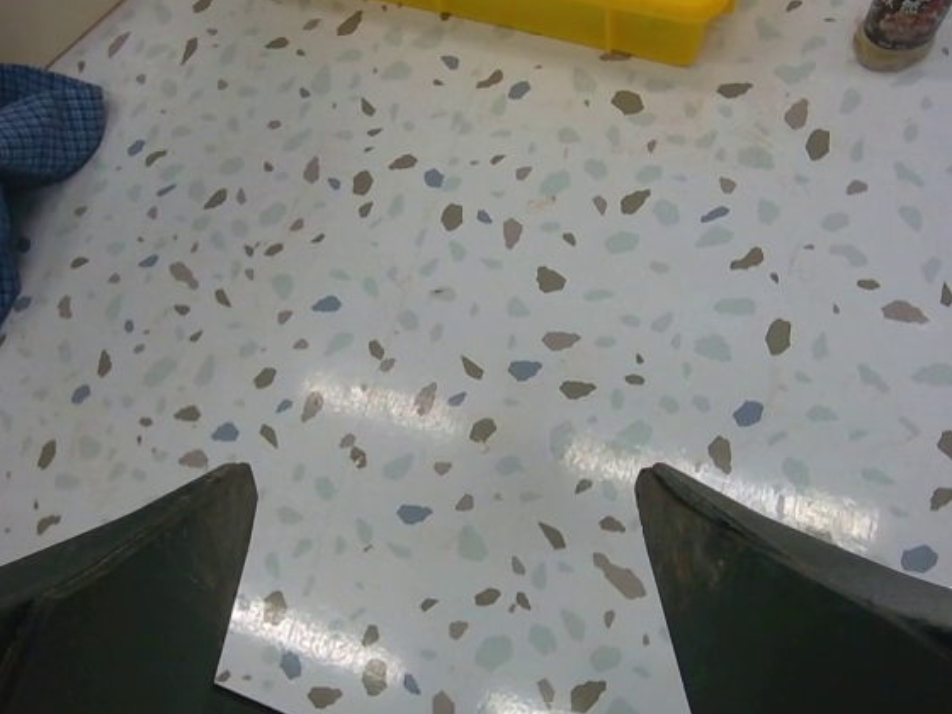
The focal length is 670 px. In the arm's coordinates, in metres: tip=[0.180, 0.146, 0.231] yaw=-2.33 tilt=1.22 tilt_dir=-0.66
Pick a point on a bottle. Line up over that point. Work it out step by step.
Bottle: pixel (895, 36)
Going straight down, the gripper lands at: (556, 566)
Offset right in the image ≈ 0.201 m
Offset up in the image ≈ 0.269 m
Image right, in the arm's axes = (cos(yaw), sin(yaw)) = (cos(-2.33), sin(-2.33)) = (-0.688, -0.725)
Image up, in the arm's axes = (-sin(yaw), cos(yaw)) = (0.725, -0.688)
Move = offset right × image right + offset up × image up = 0.201 × (-0.688, -0.725) + 0.269 × (0.725, -0.688) = (0.057, -0.331) m
New position = tip + move = (0.180, 0.146) + (0.057, -0.331) = (0.237, -0.185) m
Distance to move = √(0.057² + (-0.331)²) = 0.336 m
Lined up before the move (within 0.02 m)? 0.336 ≥ 0.02, so no
